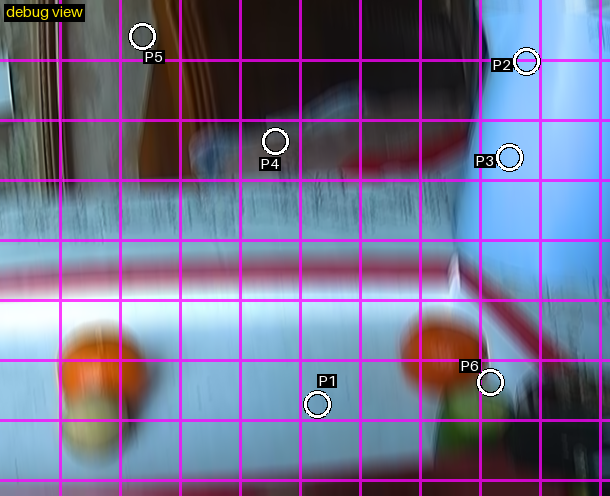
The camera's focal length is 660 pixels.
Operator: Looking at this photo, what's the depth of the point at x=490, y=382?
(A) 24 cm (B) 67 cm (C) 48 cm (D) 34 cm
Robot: (D)
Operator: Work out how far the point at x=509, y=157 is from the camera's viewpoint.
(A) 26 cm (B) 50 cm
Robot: (B)
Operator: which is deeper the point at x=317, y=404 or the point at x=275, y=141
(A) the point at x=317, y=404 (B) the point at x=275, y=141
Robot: (B)
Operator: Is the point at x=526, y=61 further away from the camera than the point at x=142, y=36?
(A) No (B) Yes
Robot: (A)
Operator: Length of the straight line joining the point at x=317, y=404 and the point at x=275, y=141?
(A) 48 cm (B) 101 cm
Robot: (B)
